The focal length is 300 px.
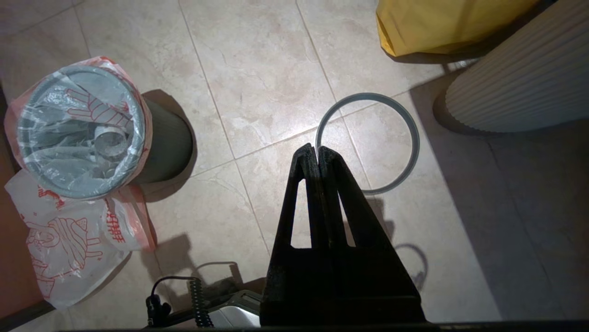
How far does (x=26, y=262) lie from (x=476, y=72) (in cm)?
116.2

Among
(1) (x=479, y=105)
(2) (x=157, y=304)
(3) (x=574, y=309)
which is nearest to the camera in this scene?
(1) (x=479, y=105)

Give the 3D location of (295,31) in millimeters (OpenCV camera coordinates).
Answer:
(-3, -361, 782)

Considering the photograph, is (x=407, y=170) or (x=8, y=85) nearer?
(x=407, y=170)

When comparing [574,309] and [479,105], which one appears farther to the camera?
[574,309]

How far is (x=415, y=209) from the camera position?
73.9cm

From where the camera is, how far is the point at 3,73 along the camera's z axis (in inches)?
34.06

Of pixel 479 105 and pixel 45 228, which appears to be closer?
pixel 479 105

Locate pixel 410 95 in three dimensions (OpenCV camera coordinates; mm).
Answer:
(291, -181, 747)

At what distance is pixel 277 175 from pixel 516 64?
21.39 inches

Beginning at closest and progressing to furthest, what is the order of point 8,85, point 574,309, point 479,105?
1. point 479,105
2. point 574,309
3. point 8,85

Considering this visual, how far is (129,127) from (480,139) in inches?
31.42

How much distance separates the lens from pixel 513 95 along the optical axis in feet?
1.50

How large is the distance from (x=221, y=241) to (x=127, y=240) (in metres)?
0.24

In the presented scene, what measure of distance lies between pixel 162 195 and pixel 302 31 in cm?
58.8

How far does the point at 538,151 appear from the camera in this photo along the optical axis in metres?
0.71

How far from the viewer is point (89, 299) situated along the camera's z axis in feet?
2.76

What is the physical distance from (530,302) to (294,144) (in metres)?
0.69

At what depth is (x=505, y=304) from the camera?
27.84 inches

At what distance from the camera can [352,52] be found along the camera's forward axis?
2.510ft

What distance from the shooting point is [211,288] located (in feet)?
2.62

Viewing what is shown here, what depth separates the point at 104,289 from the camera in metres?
0.84

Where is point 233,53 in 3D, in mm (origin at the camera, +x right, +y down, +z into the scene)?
(-171, -307, 799)
